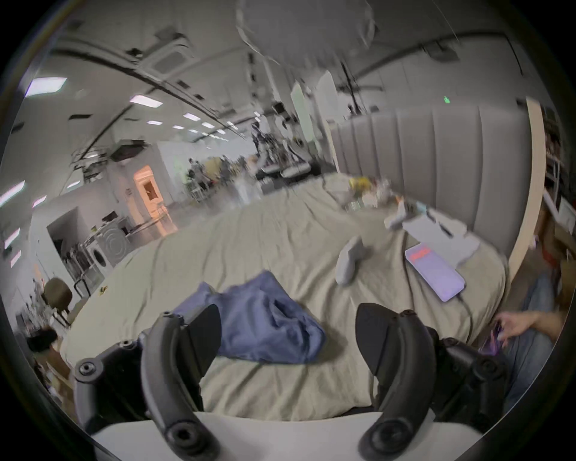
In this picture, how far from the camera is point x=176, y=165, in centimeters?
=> Roughly 594.5 cm from the viewpoint.
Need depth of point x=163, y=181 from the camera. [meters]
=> That's 5.744 m.
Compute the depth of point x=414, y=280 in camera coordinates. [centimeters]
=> 28.7 cm, roughly.
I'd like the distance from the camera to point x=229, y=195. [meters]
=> Somewhere near 4.402 m.
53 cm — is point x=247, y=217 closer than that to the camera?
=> no
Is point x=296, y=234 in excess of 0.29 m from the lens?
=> yes
